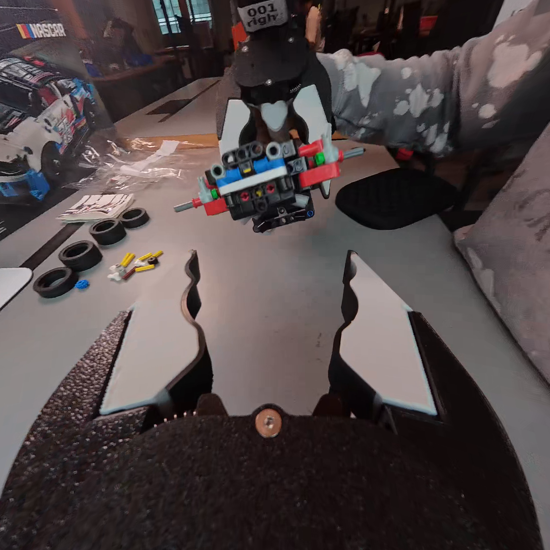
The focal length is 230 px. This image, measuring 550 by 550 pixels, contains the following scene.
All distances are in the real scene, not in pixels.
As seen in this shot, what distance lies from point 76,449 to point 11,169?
0.562 metres

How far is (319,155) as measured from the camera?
5.17 inches

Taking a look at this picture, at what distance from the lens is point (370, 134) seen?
1.150 feet

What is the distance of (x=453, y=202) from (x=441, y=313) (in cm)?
22.0

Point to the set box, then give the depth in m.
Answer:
(35, 119), 0.411 m

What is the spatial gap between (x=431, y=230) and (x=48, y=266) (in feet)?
1.784

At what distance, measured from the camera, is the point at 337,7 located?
4.196 meters

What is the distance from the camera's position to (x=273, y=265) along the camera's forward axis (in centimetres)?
29.9

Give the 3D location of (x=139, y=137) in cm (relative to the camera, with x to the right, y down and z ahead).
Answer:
(-37.2, -38.0, 63.5)

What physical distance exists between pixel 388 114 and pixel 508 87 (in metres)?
0.123

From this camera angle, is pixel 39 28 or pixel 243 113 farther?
pixel 39 28

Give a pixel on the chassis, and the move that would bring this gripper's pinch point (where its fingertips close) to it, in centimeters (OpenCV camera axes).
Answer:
[261, 184], offset (-0.7, -3.7, -2.0)

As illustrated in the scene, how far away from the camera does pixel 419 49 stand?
128.95 inches

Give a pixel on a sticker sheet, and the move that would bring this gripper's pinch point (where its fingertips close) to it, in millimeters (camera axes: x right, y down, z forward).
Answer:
[98, 205], offset (-324, -113, 270)

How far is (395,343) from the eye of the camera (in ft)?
0.249

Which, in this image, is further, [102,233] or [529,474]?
[102,233]

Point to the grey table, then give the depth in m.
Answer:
[267,312], 0.250 m

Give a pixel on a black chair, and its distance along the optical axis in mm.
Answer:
(396, 196), 352 mm

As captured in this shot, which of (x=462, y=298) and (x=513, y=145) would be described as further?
(x=513, y=145)

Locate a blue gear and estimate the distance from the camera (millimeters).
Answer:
(81, 284), 288 millimeters

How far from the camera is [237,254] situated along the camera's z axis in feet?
1.044

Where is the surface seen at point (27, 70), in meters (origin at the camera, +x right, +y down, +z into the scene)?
(-0.423, -0.350, 0.394)

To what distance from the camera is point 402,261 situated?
0.287 metres
